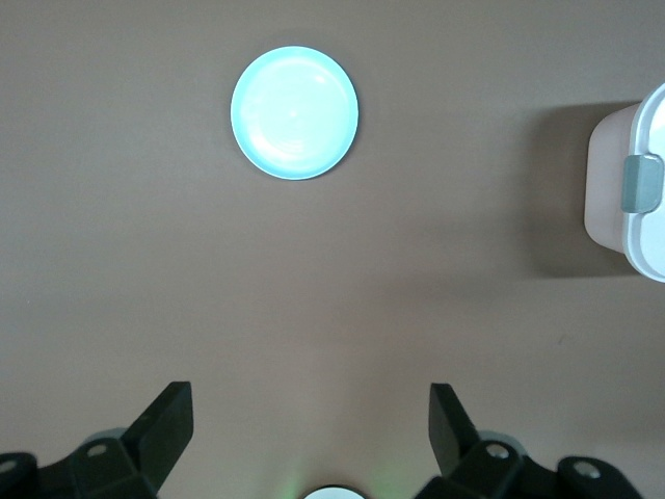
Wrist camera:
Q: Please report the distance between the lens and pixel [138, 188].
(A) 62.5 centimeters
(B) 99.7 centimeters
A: (A)
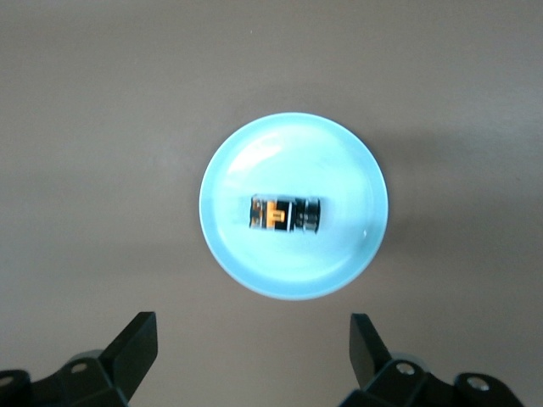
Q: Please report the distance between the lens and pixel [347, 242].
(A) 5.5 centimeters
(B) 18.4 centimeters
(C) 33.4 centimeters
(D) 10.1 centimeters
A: (C)
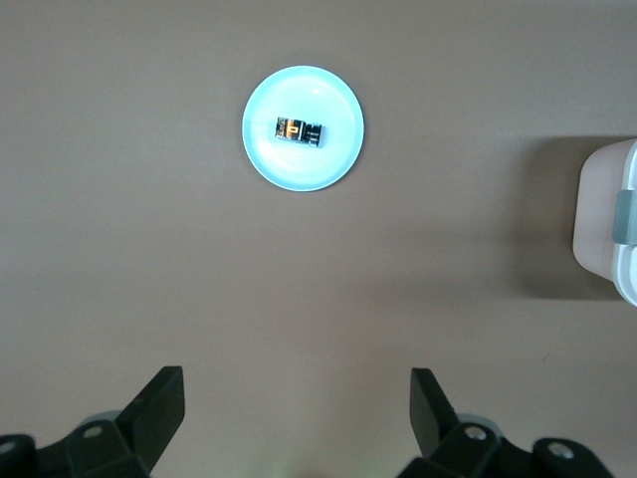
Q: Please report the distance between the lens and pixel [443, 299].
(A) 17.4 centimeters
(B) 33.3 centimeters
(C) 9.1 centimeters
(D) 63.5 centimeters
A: (D)
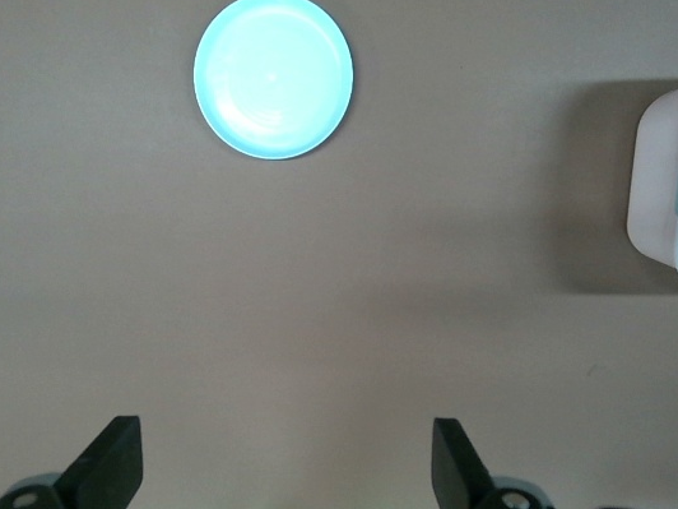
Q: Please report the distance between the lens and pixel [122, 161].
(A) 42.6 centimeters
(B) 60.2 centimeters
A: (B)
